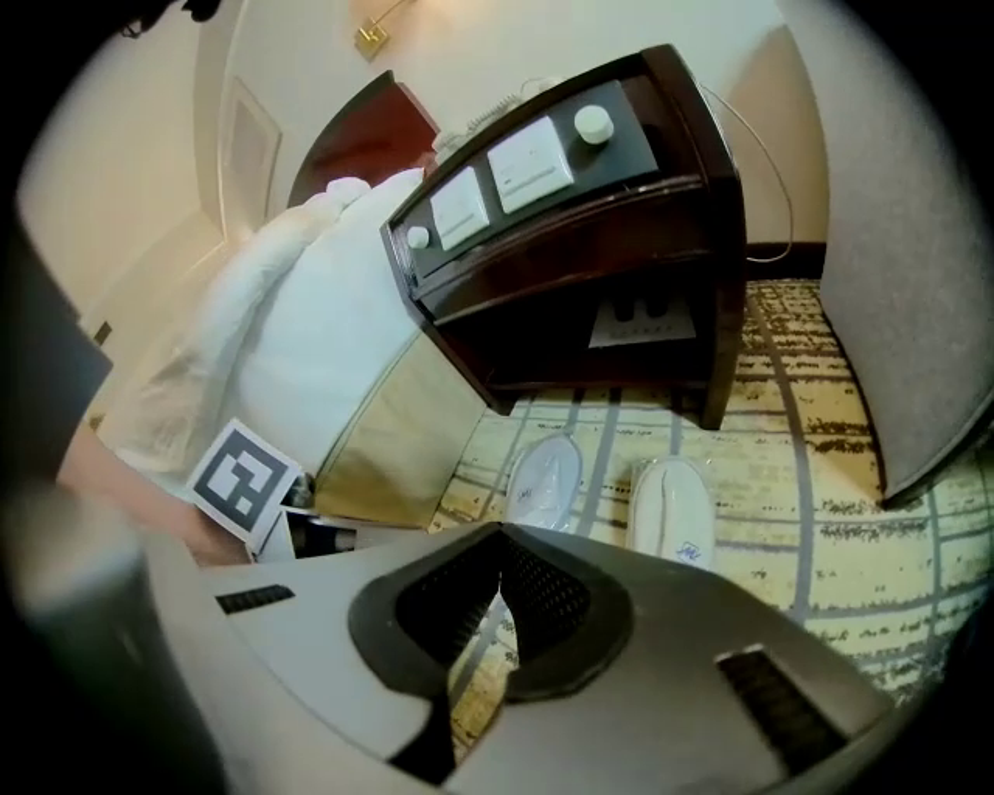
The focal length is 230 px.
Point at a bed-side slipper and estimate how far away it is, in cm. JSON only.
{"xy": [542, 479], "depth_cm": 37.8}
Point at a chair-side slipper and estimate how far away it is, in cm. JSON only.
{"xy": [671, 503], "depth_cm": 25.7}
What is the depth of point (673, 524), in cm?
24.2
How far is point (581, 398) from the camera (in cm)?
52.8
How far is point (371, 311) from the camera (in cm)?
40.2
